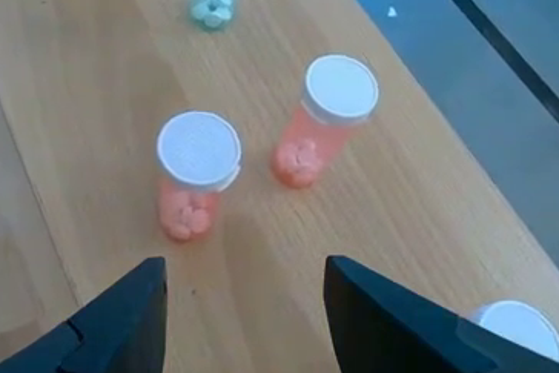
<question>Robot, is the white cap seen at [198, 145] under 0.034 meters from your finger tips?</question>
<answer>No</answer>
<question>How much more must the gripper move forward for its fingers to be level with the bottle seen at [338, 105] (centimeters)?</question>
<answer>7.3 centimeters</answer>
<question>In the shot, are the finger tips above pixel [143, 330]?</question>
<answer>Yes</answer>
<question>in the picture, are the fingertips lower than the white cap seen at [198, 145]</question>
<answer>Yes</answer>
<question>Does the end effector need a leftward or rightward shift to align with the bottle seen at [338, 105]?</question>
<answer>Right</answer>
